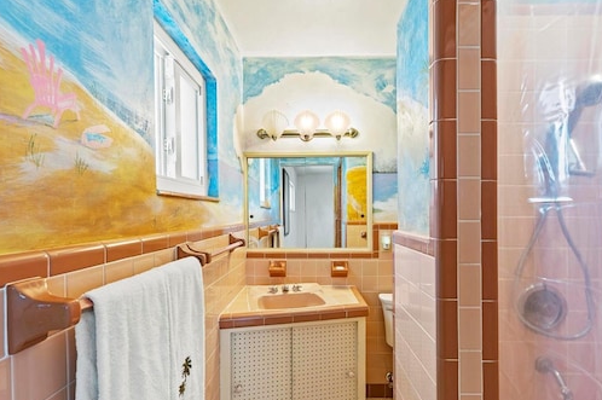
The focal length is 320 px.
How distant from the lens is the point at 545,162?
0.90 metres

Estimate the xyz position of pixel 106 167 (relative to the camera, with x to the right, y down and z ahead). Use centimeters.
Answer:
(-48, -8, 81)

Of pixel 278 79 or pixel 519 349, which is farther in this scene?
pixel 278 79

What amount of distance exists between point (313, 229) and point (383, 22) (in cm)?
143

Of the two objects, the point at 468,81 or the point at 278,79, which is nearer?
the point at 468,81

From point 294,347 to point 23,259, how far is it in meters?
1.49

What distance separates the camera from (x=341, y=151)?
7.92 feet

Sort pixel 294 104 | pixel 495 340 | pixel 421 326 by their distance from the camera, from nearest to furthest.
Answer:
pixel 495 340, pixel 421 326, pixel 294 104

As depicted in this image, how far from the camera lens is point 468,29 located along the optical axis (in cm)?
93

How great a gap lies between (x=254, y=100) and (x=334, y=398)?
80.8 inches

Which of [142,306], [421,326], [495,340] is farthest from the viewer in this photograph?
[421,326]

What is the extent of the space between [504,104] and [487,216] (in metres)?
0.36

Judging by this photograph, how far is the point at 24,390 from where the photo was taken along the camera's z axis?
1.73 feet

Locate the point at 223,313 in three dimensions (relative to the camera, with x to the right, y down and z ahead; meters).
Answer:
(-0.42, 0.62, 1.72)

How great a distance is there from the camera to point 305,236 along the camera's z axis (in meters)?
2.40

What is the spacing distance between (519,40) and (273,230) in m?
1.85

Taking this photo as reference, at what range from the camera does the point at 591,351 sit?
31.4 inches

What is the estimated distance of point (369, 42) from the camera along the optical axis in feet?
7.35

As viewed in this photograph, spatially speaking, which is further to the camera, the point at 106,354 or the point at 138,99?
the point at 138,99

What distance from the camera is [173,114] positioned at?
1.53 m

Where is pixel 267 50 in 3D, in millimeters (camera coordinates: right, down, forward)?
(-236, -1072, 2355)

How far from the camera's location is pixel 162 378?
30.7 inches

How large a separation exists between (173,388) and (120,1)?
105 centimetres
